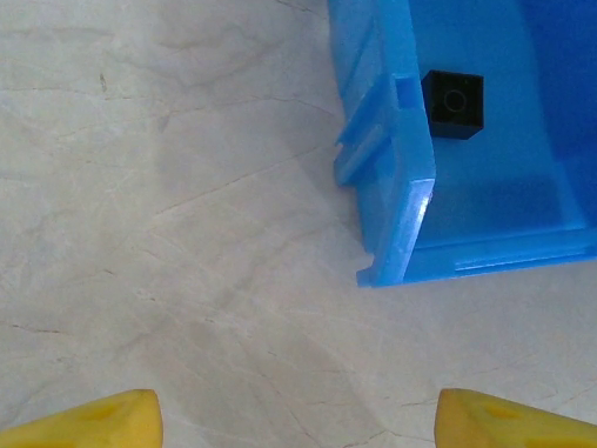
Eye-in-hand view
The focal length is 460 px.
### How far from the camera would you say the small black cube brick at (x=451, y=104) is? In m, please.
0.264 m

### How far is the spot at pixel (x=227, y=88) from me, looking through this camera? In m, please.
0.272 m

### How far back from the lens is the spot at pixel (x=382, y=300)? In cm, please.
26.3 cm

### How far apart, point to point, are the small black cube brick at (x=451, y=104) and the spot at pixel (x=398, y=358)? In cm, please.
14.7 cm

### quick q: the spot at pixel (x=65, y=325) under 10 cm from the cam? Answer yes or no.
No

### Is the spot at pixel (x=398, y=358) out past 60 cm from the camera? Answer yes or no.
No

